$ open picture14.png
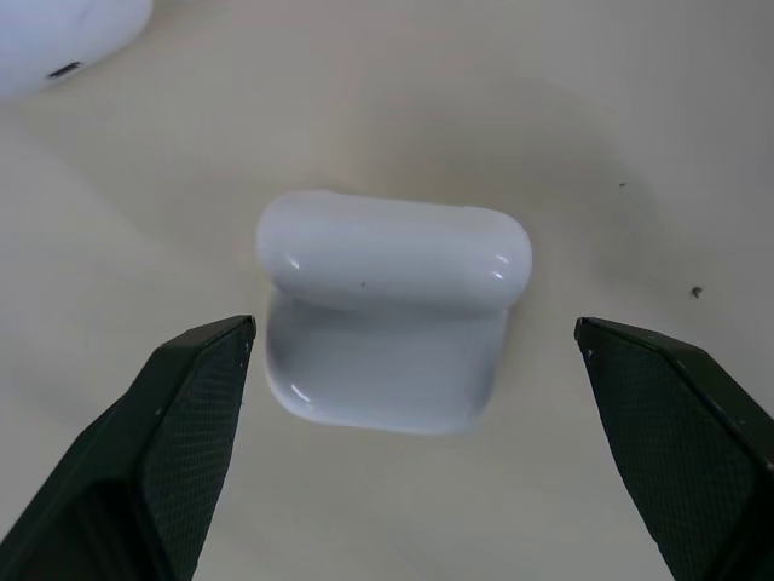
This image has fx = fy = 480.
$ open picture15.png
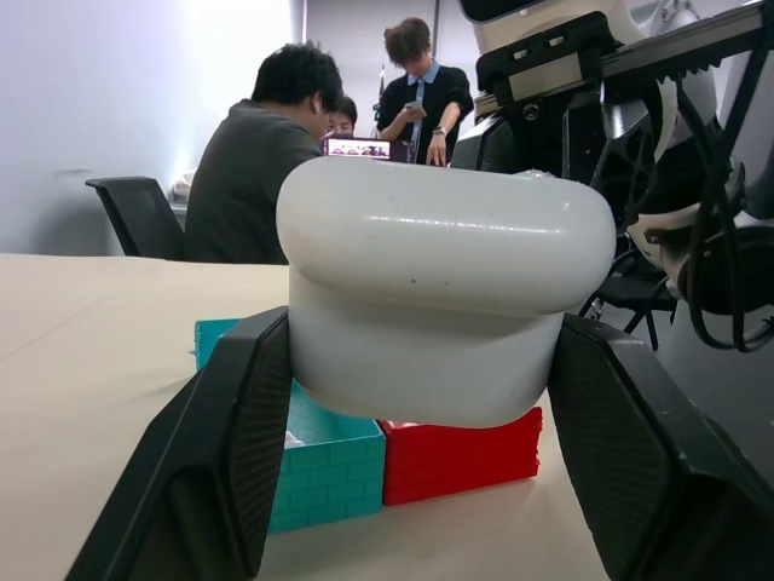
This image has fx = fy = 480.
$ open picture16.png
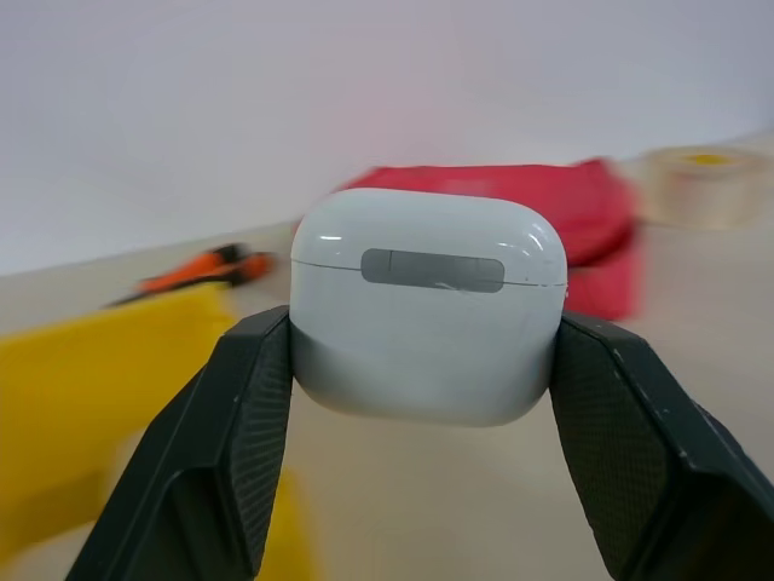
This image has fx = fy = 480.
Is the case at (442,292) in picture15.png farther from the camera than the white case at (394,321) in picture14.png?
no

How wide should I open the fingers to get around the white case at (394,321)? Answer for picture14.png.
about 4.9 cm

